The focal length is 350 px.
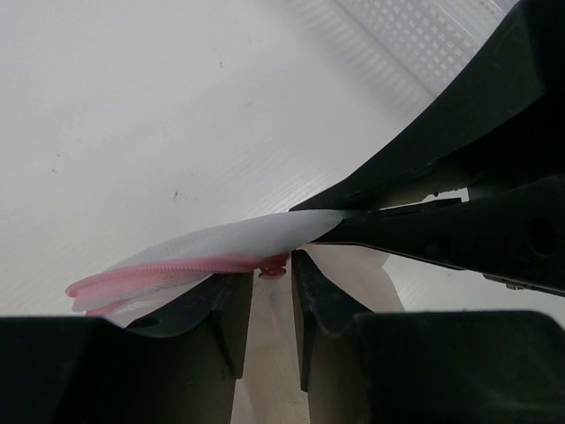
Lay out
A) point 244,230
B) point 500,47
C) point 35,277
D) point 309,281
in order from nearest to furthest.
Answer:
point 500,47 < point 309,281 < point 244,230 < point 35,277

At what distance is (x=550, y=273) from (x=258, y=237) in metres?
0.09

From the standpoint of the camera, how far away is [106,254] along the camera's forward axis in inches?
10.78

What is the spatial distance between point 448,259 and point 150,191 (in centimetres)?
25.7

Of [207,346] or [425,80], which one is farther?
[425,80]

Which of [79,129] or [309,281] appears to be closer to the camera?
[309,281]

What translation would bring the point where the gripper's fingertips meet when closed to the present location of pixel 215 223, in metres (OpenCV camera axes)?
(-0.054, -0.010, 0.151)

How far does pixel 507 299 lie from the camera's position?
0.35 m

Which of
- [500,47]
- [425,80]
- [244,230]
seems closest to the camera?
[500,47]

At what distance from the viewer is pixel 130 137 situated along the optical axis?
30.2 cm

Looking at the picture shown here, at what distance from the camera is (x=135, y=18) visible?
332 millimetres

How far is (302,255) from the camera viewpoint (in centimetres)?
13.0

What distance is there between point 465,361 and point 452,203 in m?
0.08

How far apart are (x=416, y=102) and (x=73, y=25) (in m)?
0.35

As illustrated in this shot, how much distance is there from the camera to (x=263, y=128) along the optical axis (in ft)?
1.09

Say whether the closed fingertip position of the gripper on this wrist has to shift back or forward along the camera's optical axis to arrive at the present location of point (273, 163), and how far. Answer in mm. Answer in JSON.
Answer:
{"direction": "forward", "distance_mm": 177}

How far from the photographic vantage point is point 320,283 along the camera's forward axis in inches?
3.94

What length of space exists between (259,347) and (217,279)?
193 mm

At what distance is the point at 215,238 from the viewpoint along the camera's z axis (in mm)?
136

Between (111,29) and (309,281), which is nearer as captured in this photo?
(309,281)

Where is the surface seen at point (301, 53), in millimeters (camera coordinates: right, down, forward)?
(17, -174, 366)

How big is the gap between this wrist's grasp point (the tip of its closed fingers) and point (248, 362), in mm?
162

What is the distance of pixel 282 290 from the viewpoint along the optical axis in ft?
0.94

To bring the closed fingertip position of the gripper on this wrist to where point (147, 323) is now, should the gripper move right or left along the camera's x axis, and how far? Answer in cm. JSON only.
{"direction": "left", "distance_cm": 2.3}

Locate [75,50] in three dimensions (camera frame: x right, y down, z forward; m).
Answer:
(-0.190, -0.151, 0.310)

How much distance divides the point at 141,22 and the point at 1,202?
0.21 meters

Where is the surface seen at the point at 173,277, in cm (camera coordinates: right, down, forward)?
(-4.2, 2.3, 13.0)
